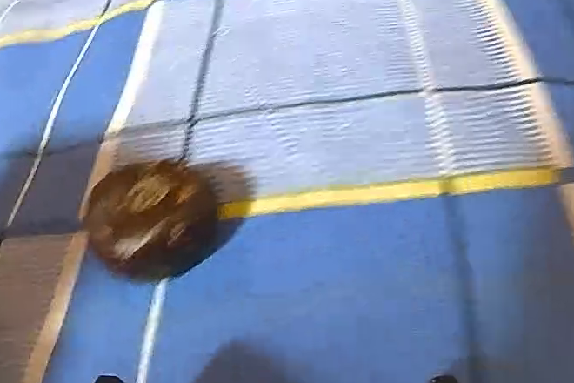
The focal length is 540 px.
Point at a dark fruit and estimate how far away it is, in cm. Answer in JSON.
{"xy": [151, 219], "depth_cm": 15.8}
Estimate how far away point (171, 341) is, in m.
0.155
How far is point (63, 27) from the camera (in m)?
0.296
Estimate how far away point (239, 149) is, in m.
0.196
